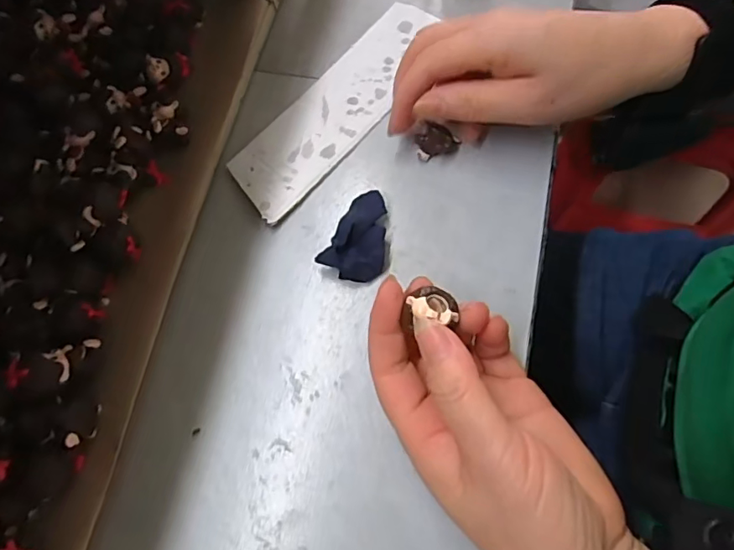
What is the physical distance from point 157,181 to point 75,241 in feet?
0.207

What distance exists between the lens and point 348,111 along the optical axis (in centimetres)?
33.6

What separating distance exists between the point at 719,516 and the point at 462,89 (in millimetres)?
218

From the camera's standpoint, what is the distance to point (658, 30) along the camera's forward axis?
0.827ft

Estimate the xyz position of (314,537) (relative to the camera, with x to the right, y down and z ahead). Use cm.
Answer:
(-2.5, 12.5, 25.7)

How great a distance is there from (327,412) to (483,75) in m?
0.198

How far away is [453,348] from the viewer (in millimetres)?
218

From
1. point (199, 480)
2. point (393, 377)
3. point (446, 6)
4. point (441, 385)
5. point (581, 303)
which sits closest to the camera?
point (441, 385)

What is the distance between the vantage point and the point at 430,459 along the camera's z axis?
227 mm

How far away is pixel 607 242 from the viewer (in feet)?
1.472

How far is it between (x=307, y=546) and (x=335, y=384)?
0.076m

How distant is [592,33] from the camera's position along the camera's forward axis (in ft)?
0.826

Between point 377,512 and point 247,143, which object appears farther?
point 247,143

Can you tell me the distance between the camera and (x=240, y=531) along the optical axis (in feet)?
0.854

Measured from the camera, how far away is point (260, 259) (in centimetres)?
31.0

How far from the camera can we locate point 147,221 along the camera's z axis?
12.09 inches

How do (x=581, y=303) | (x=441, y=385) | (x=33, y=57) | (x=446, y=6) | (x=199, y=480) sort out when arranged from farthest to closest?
(x=581, y=303) → (x=446, y=6) → (x=33, y=57) → (x=199, y=480) → (x=441, y=385)

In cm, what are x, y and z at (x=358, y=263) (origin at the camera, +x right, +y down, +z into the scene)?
(-0.5, -0.7, 29.0)

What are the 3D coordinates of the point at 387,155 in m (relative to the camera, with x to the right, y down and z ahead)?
(0.013, -0.077, 0.326)

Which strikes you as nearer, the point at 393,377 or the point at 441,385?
the point at 441,385

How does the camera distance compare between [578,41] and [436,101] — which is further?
[436,101]

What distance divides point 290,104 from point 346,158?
0.194ft

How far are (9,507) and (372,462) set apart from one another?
0.173m
